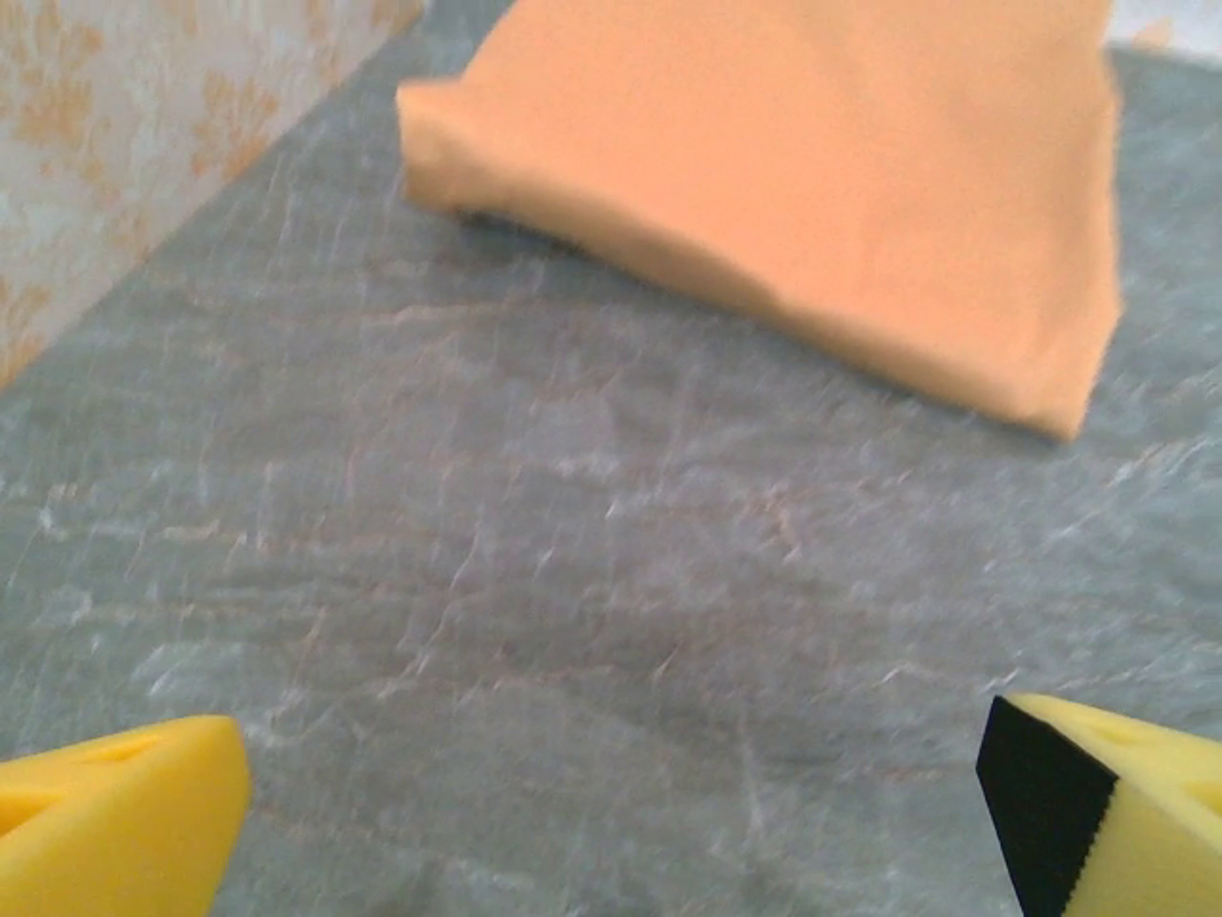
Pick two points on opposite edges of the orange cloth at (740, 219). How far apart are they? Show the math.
True size ≈ 18.3 cm
Edges: (510, 219), (1112, 219)
Size in the image = 1112 - 510 = 602 px
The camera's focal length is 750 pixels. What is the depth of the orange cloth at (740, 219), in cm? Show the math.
Depth = focal length · true size / size in the image = 750 · 18.3 / 602 = 22.8 cm
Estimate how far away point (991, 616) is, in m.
0.184
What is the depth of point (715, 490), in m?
0.203
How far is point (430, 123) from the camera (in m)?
0.220
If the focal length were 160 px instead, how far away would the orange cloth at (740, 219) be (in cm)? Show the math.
Depth = focal length · true size / size in the image = 160 · 18.3 / 602 = 4.9 cm
